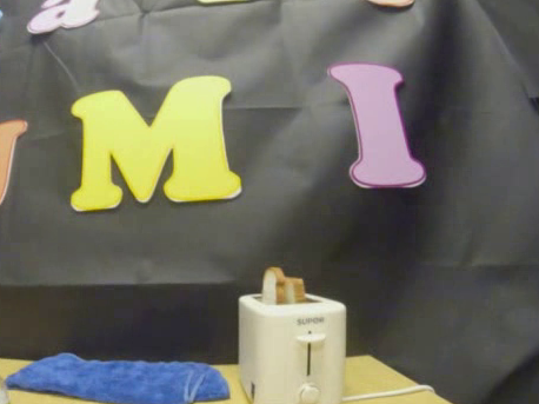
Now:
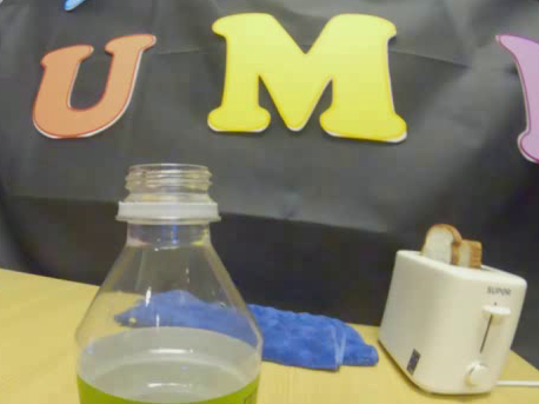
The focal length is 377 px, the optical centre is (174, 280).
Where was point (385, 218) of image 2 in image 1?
[227, 269]
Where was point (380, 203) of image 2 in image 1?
[222, 256]
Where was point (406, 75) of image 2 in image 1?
[241, 130]
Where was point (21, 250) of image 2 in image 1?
out of view
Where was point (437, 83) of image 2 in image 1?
[270, 131]
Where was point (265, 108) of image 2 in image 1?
[117, 185]
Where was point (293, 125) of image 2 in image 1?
[141, 197]
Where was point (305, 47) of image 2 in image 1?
[149, 120]
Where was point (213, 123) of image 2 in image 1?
[75, 203]
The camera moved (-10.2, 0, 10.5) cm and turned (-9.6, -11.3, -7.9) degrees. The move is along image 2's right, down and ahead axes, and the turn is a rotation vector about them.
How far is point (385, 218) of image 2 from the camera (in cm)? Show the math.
Same point in image 1: (227, 269)
Lens distortion: too large to triangulate
Depth ≈ 53.8 cm
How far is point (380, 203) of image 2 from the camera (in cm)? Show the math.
Same point in image 1: (222, 256)
Lens distortion: too large to triangulate
Depth ≈ 53.9 cm
